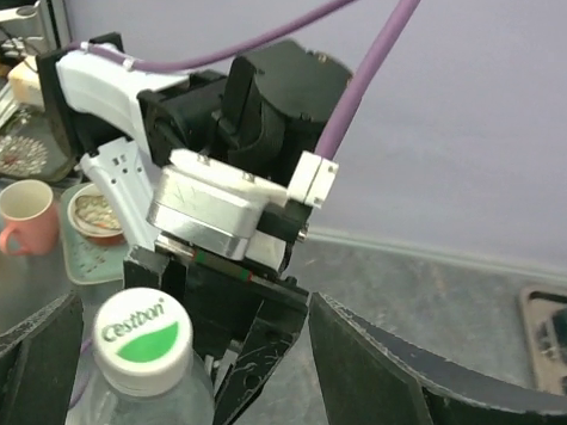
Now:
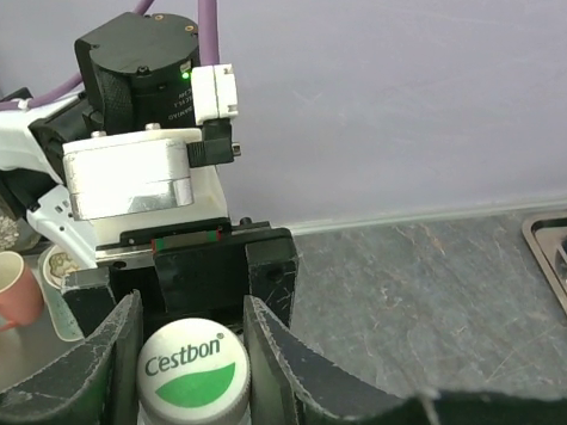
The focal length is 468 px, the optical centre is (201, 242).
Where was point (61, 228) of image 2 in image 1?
[113, 181]
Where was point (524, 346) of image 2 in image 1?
hidden
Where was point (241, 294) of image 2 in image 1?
moved
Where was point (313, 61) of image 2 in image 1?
[384, 85]
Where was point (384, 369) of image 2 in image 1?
hidden
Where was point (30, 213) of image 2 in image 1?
[87, 157]
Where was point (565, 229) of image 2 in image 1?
[557, 305]
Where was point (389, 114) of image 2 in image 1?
[436, 154]
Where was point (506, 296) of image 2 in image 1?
[488, 352]
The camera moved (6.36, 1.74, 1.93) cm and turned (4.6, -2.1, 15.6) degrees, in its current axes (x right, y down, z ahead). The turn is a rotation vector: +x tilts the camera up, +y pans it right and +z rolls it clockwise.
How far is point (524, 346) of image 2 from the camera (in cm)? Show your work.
Same point in image 1: hidden, so can't triangulate
Depth: about 58.1 cm
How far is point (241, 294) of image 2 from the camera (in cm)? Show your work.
Same point in image 1: it moved, so can't triangulate
Depth: about 22.5 cm
